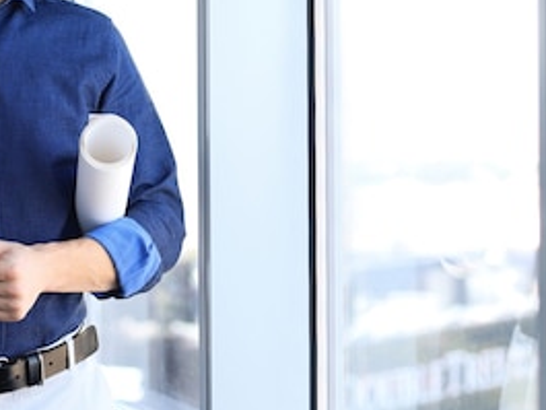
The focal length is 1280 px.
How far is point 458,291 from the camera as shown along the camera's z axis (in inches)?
83.4

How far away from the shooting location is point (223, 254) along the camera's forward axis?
2545mm

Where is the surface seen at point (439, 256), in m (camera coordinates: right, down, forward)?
(0.28, 0.09, 2.18)

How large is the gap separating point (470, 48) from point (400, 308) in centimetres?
51

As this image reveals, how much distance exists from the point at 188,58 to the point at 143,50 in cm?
23

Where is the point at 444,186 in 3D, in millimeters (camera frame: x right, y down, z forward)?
(290, -32, 2168)

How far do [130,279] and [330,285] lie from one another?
0.76m

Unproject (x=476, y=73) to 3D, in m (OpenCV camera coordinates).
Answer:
(0.33, -0.21, 2.06)

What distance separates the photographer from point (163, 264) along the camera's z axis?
200 cm

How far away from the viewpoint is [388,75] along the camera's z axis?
2369mm

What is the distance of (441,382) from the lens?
7.17 feet

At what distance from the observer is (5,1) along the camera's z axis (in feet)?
6.67

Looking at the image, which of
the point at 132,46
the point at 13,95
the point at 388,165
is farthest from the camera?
the point at 132,46

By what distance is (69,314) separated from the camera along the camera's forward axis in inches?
80.8

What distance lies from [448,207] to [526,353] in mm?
310

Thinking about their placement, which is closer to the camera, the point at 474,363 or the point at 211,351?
the point at 474,363

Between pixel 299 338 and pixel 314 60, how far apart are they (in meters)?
0.56

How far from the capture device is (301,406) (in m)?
2.64

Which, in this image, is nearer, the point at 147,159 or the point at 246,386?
the point at 147,159

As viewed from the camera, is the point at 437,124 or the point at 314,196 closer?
the point at 437,124

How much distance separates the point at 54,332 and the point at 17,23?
493 millimetres

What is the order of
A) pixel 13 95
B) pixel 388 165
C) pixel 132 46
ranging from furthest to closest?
pixel 132 46 > pixel 388 165 > pixel 13 95

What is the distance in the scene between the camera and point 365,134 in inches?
97.0
